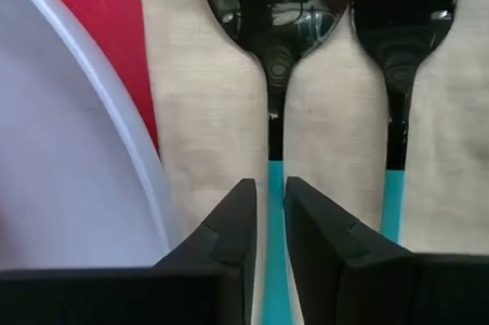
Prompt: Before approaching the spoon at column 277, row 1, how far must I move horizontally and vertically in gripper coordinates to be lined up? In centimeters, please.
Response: 0.1 cm to the right; 5.5 cm up

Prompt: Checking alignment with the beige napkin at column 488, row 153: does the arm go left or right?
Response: right

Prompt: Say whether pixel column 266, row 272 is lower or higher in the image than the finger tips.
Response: lower

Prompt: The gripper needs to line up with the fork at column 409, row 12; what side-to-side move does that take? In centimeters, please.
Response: 3.4 cm to the right

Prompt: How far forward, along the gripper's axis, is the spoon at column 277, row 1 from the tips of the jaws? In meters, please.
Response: about 0.007 m

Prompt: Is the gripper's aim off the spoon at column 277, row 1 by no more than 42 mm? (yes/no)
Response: no

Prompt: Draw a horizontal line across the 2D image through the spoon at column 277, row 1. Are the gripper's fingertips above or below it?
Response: below

